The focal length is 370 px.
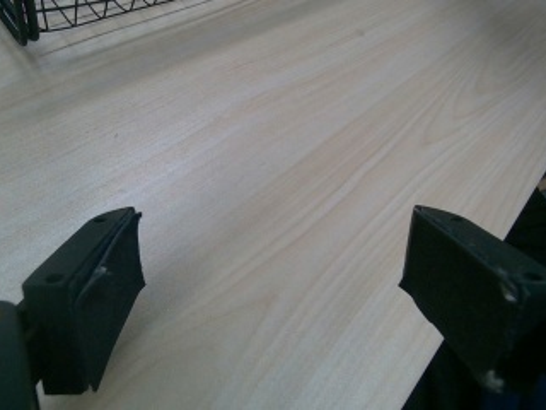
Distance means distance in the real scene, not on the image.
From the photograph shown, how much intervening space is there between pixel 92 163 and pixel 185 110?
0.05 meters

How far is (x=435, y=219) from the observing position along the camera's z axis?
0.09 metres

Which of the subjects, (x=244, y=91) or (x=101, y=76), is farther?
(x=244, y=91)

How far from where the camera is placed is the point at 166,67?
168 millimetres

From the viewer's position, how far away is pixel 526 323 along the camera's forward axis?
0.07 m

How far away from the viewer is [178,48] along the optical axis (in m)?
0.17

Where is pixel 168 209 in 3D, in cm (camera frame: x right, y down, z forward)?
(-4.2, 0.2, 14.4)

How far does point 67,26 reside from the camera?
15.1 cm

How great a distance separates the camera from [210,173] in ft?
0.52

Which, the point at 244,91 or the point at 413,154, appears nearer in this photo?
the point at 244,91

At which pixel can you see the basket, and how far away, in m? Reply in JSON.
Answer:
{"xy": [21, 17], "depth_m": 0.132}

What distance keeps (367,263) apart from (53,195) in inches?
5.38

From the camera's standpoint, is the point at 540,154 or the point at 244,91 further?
the point at 540,154

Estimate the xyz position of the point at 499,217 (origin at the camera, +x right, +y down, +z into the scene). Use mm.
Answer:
(133, 8, 233)

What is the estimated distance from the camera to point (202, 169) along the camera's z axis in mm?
157

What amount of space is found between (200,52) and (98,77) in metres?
0.05

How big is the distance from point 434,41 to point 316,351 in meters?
0.24

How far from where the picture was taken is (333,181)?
18.7 centimetres
